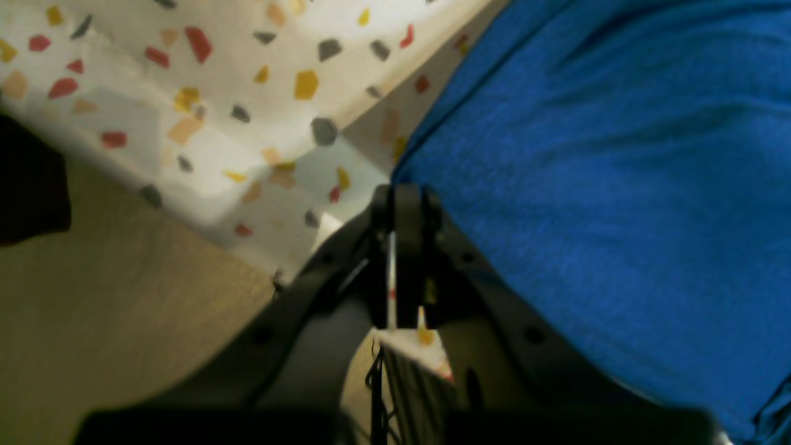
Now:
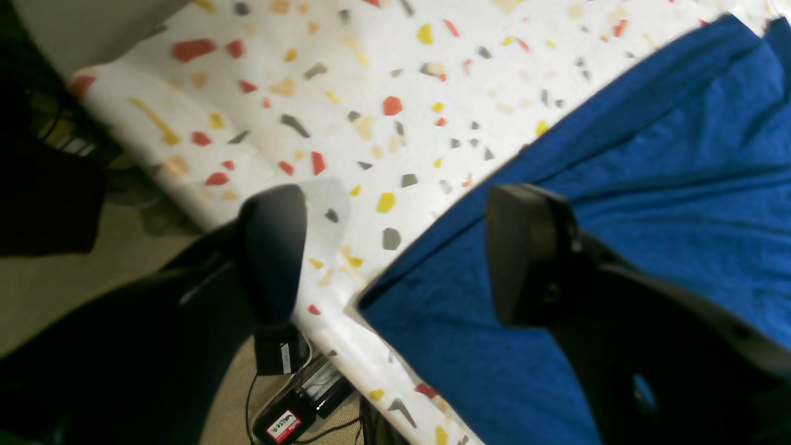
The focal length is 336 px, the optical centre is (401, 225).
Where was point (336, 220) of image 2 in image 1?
[247, 119]
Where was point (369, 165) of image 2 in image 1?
[271, 36]
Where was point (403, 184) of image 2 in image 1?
[322, 56]
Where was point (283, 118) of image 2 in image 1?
out of view
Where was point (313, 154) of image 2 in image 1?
[188, 32]
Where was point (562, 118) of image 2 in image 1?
out of view
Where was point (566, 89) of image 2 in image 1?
out of view
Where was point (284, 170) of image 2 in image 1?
[156, 61]
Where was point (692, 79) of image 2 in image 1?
out of view
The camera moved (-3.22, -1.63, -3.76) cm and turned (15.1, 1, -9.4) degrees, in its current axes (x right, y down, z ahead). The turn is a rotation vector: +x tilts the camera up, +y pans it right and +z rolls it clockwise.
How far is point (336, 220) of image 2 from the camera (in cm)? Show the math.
Same point in image 1: (247, 119)
Lens distortion: small
Corrected for the turn = (247, 119) rotated by (-15.1, -1, 9.4) degrees = (260, 187)
Disparity in x = 260 − 336 = -76 px
Pixels from centre = 260 − 401 = -141 px
Depth = (focal length × move right − pixels from centre × move ahead) ÷ disparity = (336 × (-3.22) − (-141) × (-3.76)) ÷ (-76) = (-1081.92 − 530.16) ÷ (-76) = -1612.08 ÷ (-76) = 21.2 cm
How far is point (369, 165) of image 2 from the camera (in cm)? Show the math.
Same point in image 1: (271, 36)
Lens distortion: small
Corrected for the turn = (271, 36) rotated by (-15.1, -1, 9.4) degrees = (301, 122)
Disparity in x = 301 − 369 = -68 px
Pixels from centre = 301 − 401 = -100 px
Depth = (focal length × move right − pixels from centre × move ahead) ÷ disparity = (336 × (-3.22) − (-100) × (-3.76)) ÷ (-68) = (-1081.92 − 376) ÷ (-68) = -1457.92 ÷ (-68) = 21.4 cm
